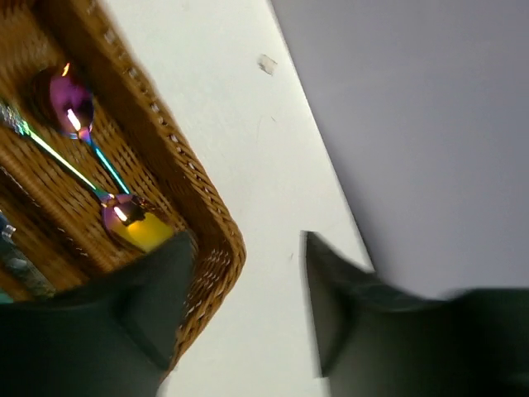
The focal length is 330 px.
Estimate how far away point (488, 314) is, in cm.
3.3
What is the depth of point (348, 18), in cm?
37.9
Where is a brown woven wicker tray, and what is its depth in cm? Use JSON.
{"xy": [55, 217], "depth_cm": 20.0}
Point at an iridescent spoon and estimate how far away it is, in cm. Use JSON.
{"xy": [63, 99], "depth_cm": 22.2}
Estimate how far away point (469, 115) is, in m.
0.377
